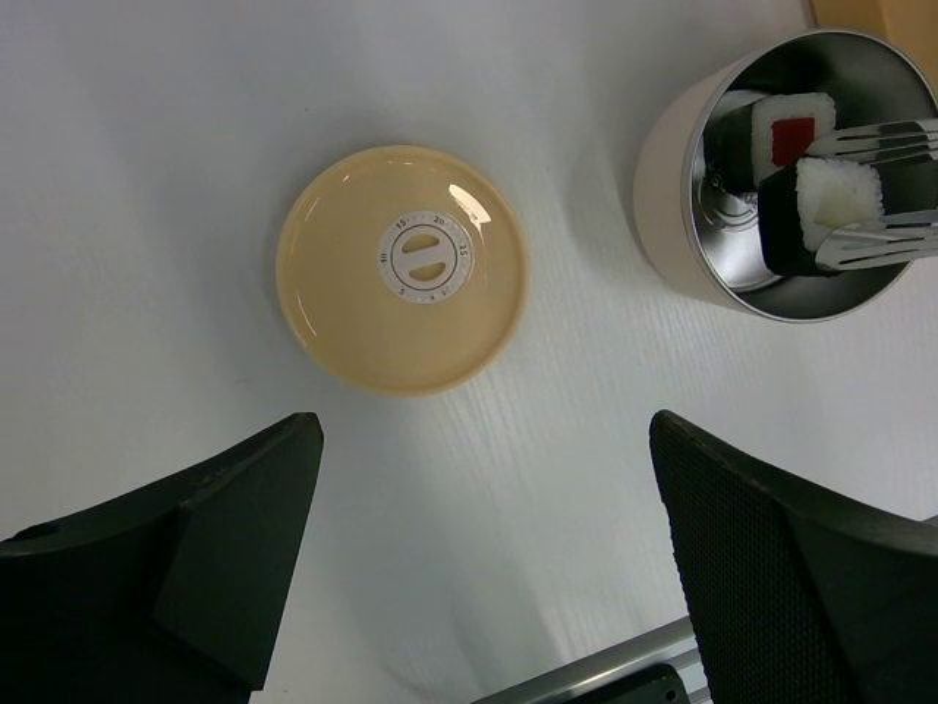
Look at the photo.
Question: Lateral shift needed to align the end effector with the sushi roll @ <759, 138>? In centimeters, please.
Answer: For the sushi roll @ <759, 138>: 12.5 centimeters right.

Question: Gripper pointing at the round lid with under 2.8 centimeters of offset from its axis?
Answer: No

Question: How far past the fingertips, in the pointing direction, is the sushi roll @ <759, 138>? In centimeters, please.
Answer: 15.9 centimeters forward.

Question: What is the depth gap between the gripper fingertips and the round lid, along the approach direction only? In centimeters, please.
Answer: Around 11.6 centimeters forward.

